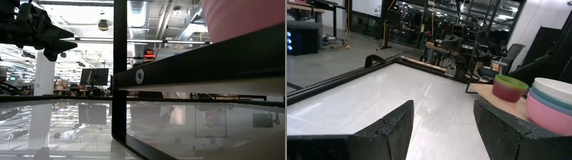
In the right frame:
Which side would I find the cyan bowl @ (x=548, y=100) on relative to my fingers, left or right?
right
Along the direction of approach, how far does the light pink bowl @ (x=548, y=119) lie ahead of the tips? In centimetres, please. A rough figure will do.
22 cm
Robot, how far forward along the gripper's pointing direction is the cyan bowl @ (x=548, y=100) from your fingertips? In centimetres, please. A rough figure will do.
23 cm
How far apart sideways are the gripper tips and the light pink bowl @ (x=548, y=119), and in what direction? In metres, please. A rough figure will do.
0.29 m right
